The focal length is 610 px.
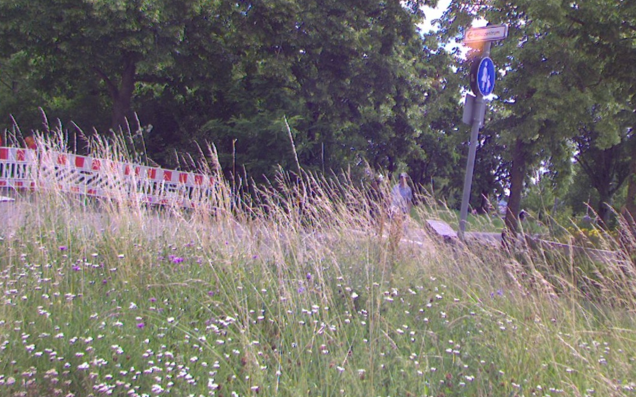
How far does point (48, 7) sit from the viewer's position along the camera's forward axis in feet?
59.3

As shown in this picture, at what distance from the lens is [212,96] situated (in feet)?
68.1

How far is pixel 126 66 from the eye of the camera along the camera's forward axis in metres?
19.1

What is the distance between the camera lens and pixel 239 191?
18.5 metres

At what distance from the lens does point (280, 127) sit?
15.8 meters

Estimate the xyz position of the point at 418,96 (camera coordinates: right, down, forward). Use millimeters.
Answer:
(3177, -3079, 18709)

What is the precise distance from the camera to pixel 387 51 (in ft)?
63.3

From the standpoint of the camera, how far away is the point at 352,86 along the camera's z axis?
17937mm

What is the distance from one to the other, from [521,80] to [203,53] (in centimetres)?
946

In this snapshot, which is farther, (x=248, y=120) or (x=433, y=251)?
(x=248, y=120)

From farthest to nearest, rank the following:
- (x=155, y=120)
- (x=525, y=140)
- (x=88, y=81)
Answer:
1. (x=155, y=120)
2. (x=88, y=81)
3. (x=525, y=140)

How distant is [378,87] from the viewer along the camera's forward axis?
60.2 feet

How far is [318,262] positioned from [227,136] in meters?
15.1

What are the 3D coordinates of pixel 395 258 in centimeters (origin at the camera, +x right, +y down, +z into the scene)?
(68, 50, 529)

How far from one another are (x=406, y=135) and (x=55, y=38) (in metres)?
11.0

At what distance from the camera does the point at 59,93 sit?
22006 mm

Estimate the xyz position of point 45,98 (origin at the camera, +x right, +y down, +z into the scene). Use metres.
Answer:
(-9.95, -3.58, 23.55)

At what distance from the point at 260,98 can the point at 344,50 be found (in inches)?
167

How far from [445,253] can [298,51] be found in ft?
42.9

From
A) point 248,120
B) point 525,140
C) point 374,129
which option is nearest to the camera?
point 525,140

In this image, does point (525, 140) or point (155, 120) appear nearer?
point (525, 140)

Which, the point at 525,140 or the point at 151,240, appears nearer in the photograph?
the point at 151,240

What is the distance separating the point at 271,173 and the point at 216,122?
3087mm
